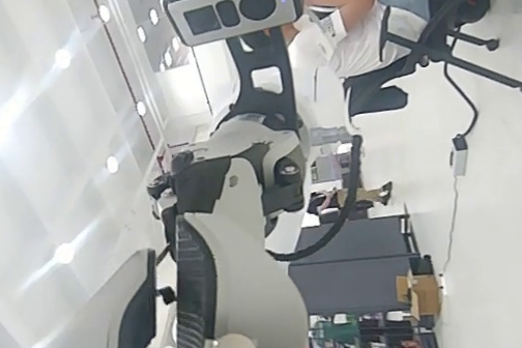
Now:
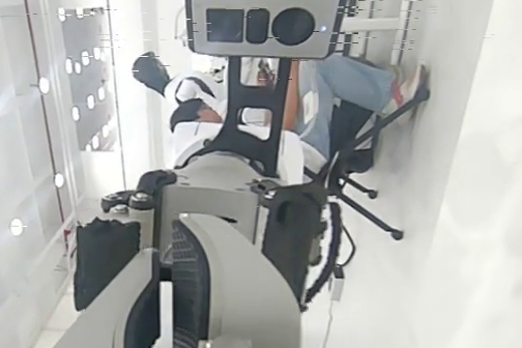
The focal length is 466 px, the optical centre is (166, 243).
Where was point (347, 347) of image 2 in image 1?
[477, 223]
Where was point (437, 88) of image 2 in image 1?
out of view
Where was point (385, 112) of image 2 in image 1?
out of view
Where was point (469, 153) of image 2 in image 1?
out of view
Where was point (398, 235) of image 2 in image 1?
out of view
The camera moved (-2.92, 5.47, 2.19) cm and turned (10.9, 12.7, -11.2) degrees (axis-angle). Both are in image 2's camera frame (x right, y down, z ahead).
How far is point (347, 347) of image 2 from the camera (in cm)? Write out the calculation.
Match in image 1: (477, 223)
Lens distortion: small
Corrected for the turn = (477, 223) rotated by (-10.9, -12.7, 11.2) degrees = (340, 355)
Parallax in y = 355 - 347 = 8 px, too small to triangulate
Depth: about 320.5 cm
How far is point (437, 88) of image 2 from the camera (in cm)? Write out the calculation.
Match in image 1: out of view, so can't triangulate
Depth: about 188.8 cm
